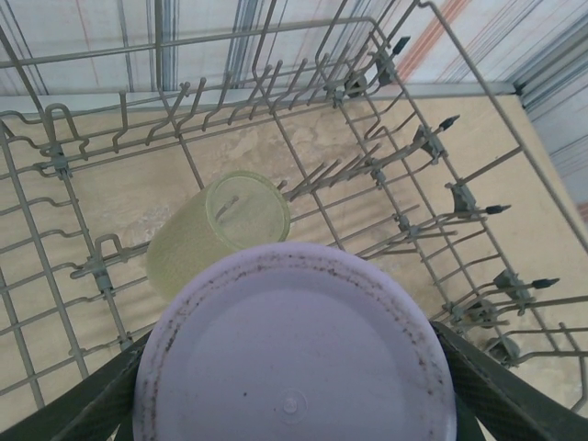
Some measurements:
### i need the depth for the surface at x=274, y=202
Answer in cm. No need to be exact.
23 centimetres

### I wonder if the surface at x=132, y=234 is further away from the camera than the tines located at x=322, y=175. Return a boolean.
false

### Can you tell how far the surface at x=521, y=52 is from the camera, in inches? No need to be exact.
23 inches

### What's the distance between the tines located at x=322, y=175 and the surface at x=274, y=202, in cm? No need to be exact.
20 centimetres

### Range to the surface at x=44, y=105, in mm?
370 millimetres

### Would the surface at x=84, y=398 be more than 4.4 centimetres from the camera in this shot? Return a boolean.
true

